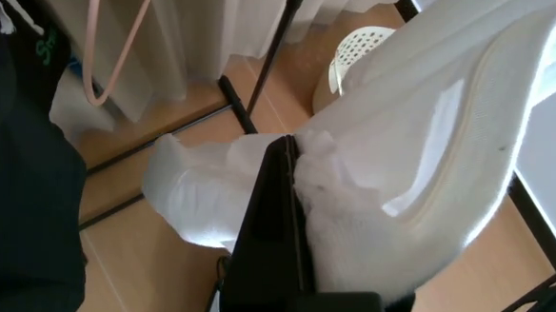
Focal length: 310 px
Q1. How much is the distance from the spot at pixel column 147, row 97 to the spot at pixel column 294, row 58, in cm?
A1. 64.7cm

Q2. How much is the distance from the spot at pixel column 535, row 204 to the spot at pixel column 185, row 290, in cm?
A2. 152.7cm

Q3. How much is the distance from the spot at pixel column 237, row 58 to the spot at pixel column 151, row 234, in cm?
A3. 78.4cm

